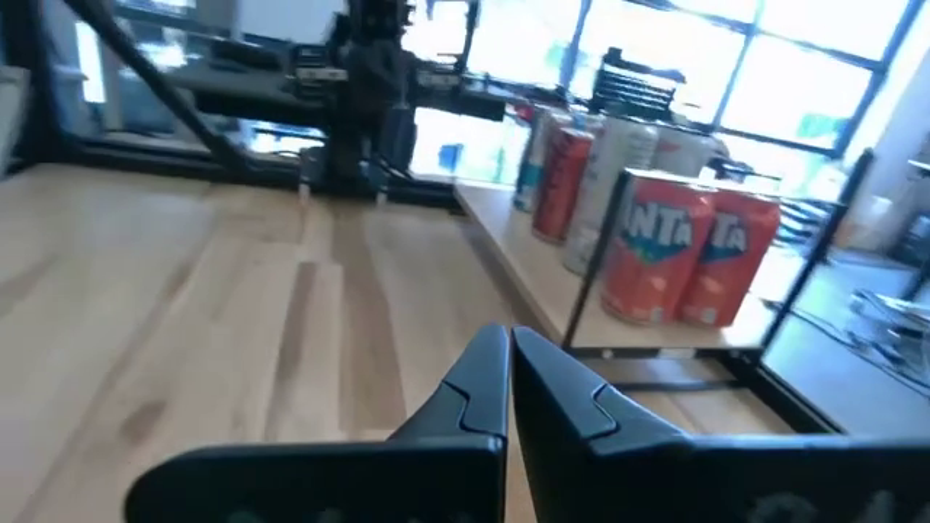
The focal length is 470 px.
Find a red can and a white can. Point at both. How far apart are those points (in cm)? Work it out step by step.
Red can: pixel (567, 160), depth ≈ 50.5 cm
White can: pixel (628, 137), depth ≈ 41.9 cm
Difference across the image ≈ 3.8 cm
Depth difference = 50.5 - 41.9 = 8.6 cm
Distance = √(difference across the image² + depth difference²) = √(3.8² + 8.6²) = 9.4 cm
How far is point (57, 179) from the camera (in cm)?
53.8
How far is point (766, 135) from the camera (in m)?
4.094
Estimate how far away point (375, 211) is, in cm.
65.8
